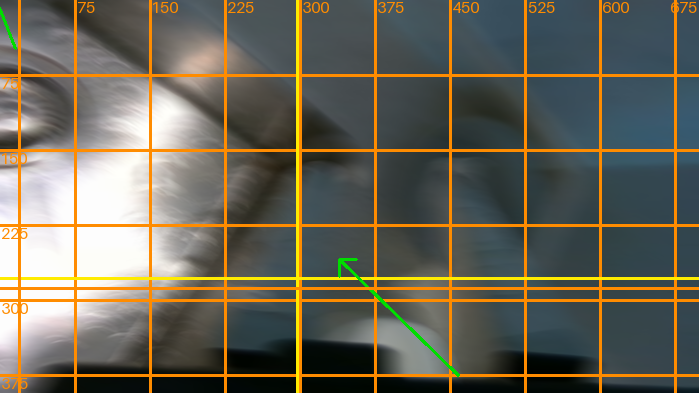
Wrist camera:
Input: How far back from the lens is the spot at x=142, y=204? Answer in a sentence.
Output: The spot at x=142, y=204 appears at a camera distance of 15.8 inches.
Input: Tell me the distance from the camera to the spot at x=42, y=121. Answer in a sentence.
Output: In this image, the depth of the spot at x=42, y=121 is roughly 14.3 inches.
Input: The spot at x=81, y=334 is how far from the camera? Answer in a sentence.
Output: In camera coordinates, the spot at x=81, y=334 has a depth of 14.4 inches.
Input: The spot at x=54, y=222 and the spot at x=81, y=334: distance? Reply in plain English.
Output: Straight-line distance, the spot at x=54, y=222 to the spot at x=81, y=334: 4.8 inches.
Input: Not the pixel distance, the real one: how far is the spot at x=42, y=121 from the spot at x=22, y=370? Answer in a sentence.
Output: A straight line from the spot at x=42, y=121 to the spot at x=22, y=370 would be 9.9 inches long.
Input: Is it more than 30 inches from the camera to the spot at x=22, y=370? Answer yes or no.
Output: no
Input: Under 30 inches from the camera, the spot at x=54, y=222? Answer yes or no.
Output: yes
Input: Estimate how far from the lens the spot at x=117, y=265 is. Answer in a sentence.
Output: In this image, the depth of the spot at x=117, y=265 is roughly 15.2 inches.
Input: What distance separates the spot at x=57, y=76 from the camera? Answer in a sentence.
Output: In this image, the depth of the spot at x=57, y=76 is roughly 14.6 inches.
